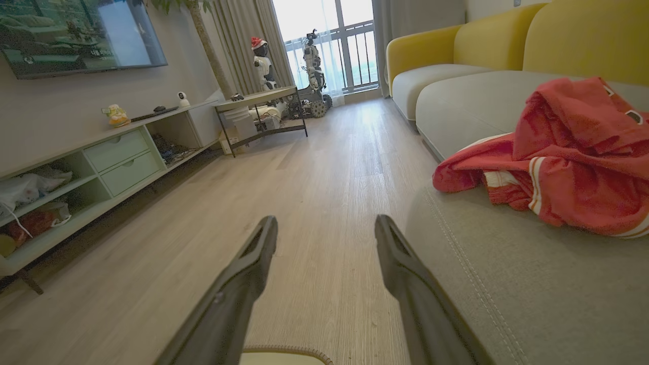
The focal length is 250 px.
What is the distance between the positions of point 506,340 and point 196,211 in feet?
5.053

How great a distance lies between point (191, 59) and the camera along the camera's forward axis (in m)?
2.803

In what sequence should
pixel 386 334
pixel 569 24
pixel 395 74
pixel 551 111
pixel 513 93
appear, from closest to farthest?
pixel 551 111 → pixel 386 334 → pixel 513 93 → pixel 569 24 → pixel 395 74

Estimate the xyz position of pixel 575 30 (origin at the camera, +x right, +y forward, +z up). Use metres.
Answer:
(1.069, 1.004, 0.640)

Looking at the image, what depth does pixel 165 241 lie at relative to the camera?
1.230 meters

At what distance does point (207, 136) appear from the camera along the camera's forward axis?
222.9 centimetres

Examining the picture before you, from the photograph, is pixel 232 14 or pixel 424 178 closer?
pixel 424 178

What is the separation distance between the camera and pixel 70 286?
105.2 centimetres

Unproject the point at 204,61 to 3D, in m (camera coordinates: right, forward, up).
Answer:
(-1.426, 2.975, 1.438)

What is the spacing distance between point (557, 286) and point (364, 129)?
2.093 meters

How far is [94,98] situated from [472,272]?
2.414 m

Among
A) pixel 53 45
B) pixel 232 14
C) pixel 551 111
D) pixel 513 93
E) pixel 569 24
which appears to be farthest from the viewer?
pixel 232 14

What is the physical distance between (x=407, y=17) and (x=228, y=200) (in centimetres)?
309.1

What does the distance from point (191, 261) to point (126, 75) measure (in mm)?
1884

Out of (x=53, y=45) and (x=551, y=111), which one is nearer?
(x=551, y=111)

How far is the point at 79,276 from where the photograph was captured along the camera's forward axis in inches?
43.58

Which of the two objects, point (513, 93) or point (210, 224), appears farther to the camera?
point (210, 224)

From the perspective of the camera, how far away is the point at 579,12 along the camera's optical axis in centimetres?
97.1

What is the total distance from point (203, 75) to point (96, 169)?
1.976 m

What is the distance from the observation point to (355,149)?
1.808 metres

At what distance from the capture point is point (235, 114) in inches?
93.06

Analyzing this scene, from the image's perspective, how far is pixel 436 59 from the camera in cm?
250.1

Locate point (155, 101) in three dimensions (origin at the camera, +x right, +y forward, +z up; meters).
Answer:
(-1.497, 2.210, 0.709)
